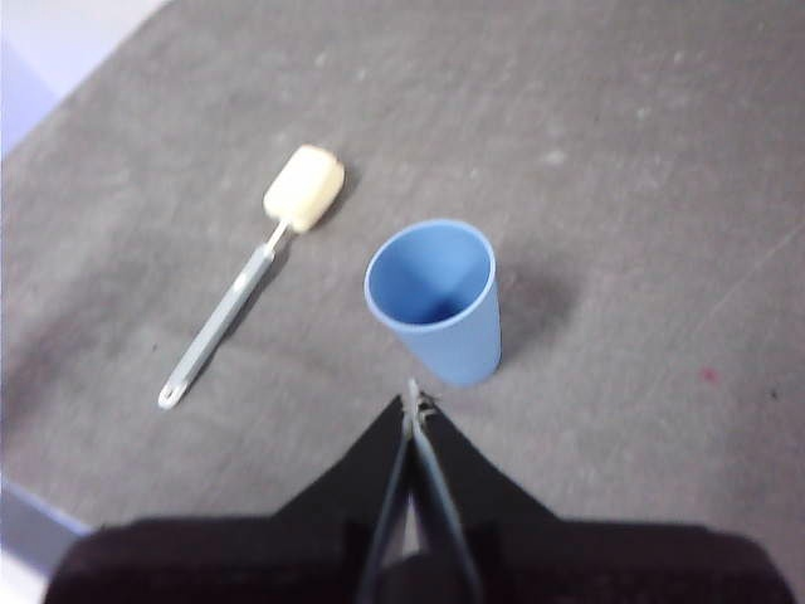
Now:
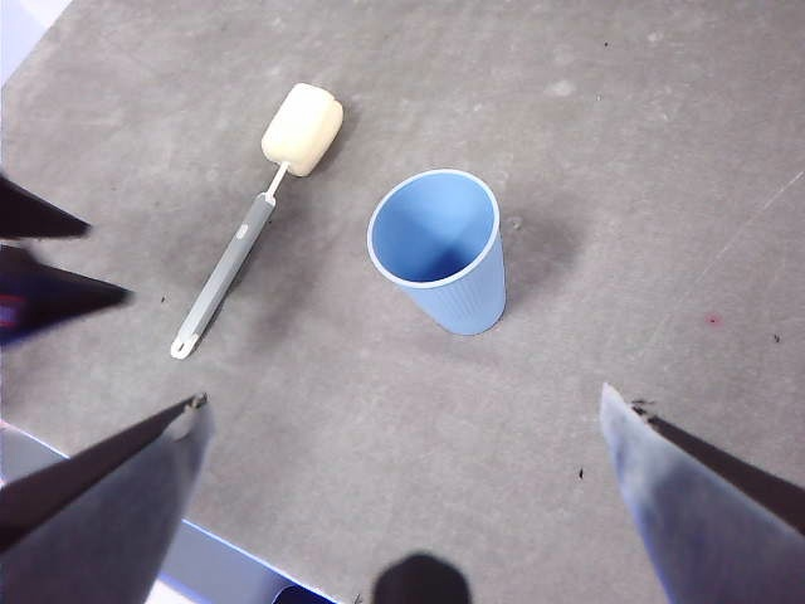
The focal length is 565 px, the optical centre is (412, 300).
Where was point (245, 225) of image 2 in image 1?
[243, 276]
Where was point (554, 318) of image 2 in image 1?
[550, 372]
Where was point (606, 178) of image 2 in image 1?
[599, 238]
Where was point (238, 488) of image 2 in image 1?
hidden
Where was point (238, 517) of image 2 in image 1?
hidden
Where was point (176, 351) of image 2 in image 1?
[164, 400]
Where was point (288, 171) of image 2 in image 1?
[289, 228]
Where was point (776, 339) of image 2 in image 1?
[774, 395]
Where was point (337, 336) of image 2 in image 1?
[330, 387]
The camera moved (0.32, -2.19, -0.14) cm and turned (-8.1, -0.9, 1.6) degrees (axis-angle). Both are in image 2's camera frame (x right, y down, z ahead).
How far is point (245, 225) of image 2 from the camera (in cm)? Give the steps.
Match in image 1: (243, 276)
Lens distortion: small
Corrected for the turn = (243, 276) rotated by (8.1, 0.9, -1.6) degrees = (248, 200)
Disparity in y = 200 − 225 = -25 px
Pixels from centre = 200 − 300 = -100 px
Depth = (focal length × move down − pixels from centre × move ahead) / disparity = (565 × (-2.19) − (-100) × (-0.14)) / (-25) = (-1237.35 − 14) / (-25) = -1251.35 / (-25) = 50.1 cm
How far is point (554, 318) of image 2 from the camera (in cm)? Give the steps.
Match in image 1: (550, 372)
Lens distortion: small
Corrected for the turn = (550, 372) rotated by (8.1, 0.9, -1.6) degrees = (559, 288)
Disparity in y = 288 − 318 = -30 px
Pixels from centre = 288 − 300 = -12 px
Depth = (focal length × move down − pixels from centre × move ahead) / disparity = (565 × (-2.19) − (-12) × (-0.14)) / (-30) = (-1237.35 − 1.68) / (-30) = -1239.03 / (-30) = 41.3 cm
